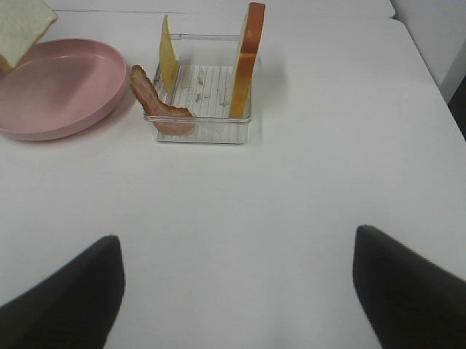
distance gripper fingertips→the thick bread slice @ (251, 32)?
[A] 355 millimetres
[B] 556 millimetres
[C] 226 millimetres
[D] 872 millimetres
A
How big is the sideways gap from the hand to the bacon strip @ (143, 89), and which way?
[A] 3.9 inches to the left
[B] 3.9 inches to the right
A
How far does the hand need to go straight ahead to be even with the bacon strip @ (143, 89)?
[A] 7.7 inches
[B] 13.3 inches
B
